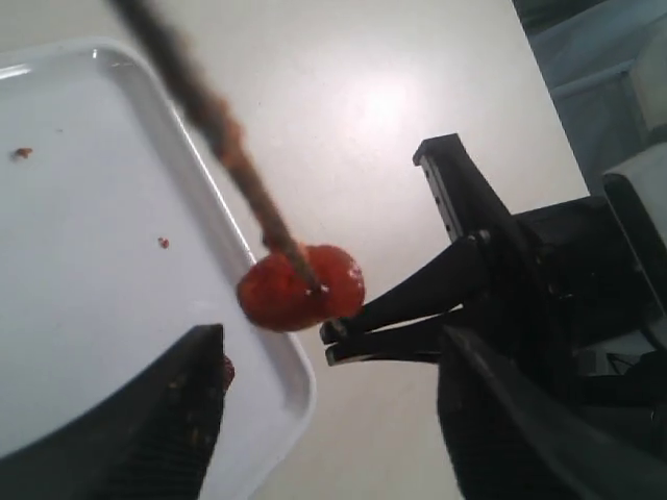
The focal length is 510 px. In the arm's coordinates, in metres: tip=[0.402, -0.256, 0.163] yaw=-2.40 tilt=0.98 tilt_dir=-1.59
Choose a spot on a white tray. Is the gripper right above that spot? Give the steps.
White tray: at (96, 299)
Spot straight below the gripper: (58, 369)
Offset right in the picture ≈ 0.013 m
Offset up in the picture ≈ 0.033 m
Picture right, in the arm's axes = (cos(yaw), sin(yaw)) = (cos(-2.40), sin(-2.40)) = (-0.737, -0.675)
Picture up, in the arm's axes = (-sin(yaw), cos(yaw)) = (0.675, -0.737)
Move = offset right × picture right + offset up × picture up = 0.013 × (-0.737, -0.675) + 0.033 × (0.675, -0.737) = (0.013, -0.033) m
Target = tip + move = (0.402, -0.256) + (0.013, -0.033) = (0.415, -0.289) m
Distance to move = √(0.013² + (-0.033)²) = 0.035 m
Lined up (within 0.02 m)? 0.035 ≥ 0.02, so no
